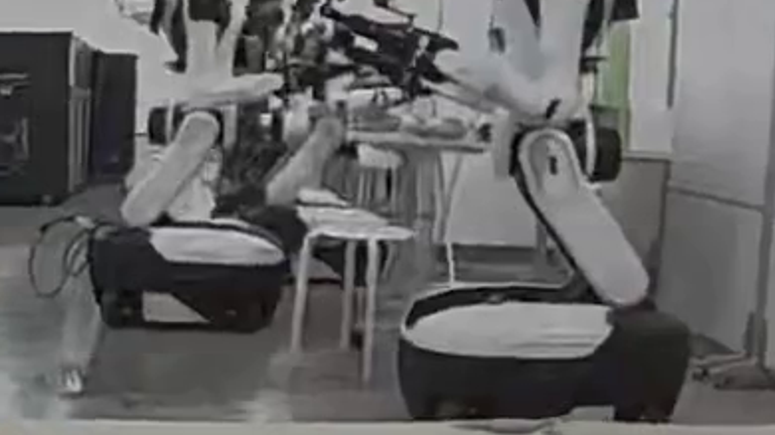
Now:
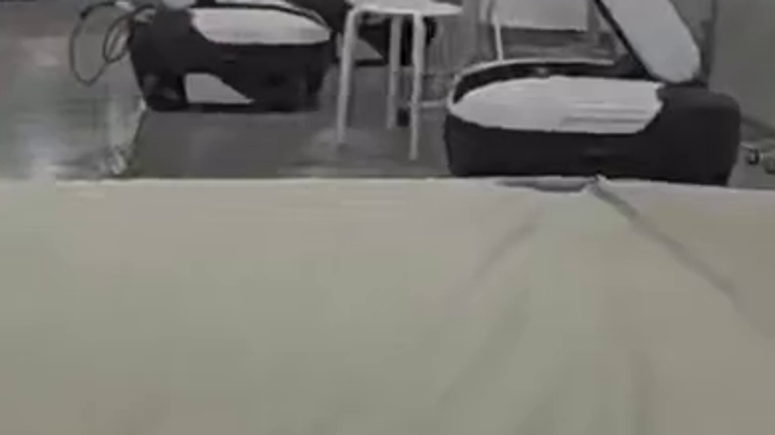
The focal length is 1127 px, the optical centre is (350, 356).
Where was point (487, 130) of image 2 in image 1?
[442, 355]
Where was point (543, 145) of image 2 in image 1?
[495, 370]
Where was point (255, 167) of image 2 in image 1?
[213, 394]
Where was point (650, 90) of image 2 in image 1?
[600, 314]
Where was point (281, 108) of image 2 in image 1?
[236, 328]
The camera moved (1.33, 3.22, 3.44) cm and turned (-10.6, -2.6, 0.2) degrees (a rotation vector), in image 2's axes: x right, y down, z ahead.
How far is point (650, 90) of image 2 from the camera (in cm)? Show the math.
Match in image 1: (600, 314)
Lens distortion: too large to triangulate
Estimated depth ~ 252.2 cm
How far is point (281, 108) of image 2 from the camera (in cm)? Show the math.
Match in image 1: (236, 328)
Lens distortion: small
With the camera's turn undone = (236, 328) rotated by (10.6, 2.6, -0.2) degrees = (285, 117)
Disparity in y = 117 - 108 = 9 px, too small to triangulate
Estimated depth ~ 390.0 cm
